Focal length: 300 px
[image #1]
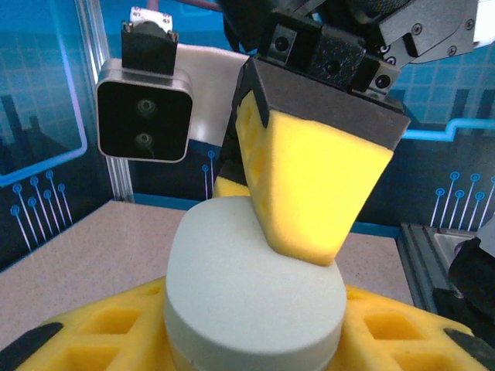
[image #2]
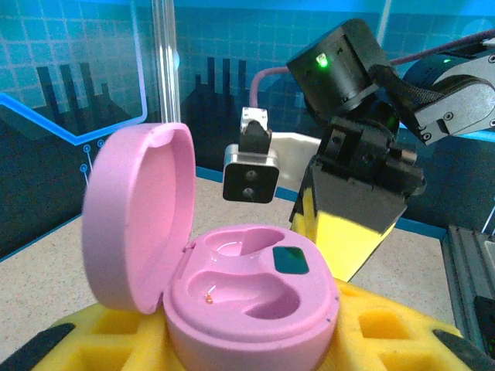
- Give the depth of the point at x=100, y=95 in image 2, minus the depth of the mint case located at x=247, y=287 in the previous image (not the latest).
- 58.0 centimeters
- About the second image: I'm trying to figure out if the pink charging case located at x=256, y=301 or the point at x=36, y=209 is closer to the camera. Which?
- the pink charging case located at x=256, y=301
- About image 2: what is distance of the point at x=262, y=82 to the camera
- 70.3 centimeters
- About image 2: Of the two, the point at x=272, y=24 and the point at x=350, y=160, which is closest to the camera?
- the point at x=350, y=160
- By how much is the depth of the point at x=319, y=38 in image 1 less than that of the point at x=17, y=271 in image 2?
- 37.8 centimeters
